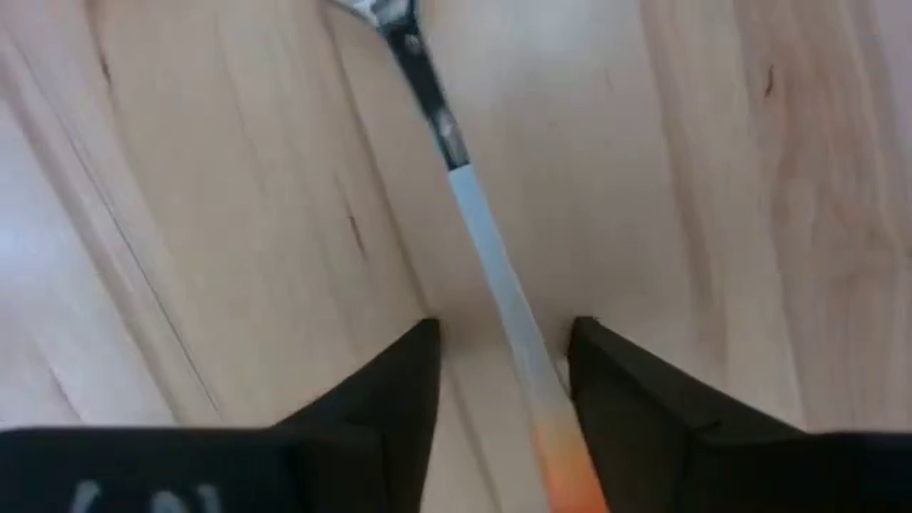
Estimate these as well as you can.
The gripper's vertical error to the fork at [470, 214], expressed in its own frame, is 3.0 cm up.
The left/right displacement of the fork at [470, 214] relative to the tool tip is 0.9 cm left.
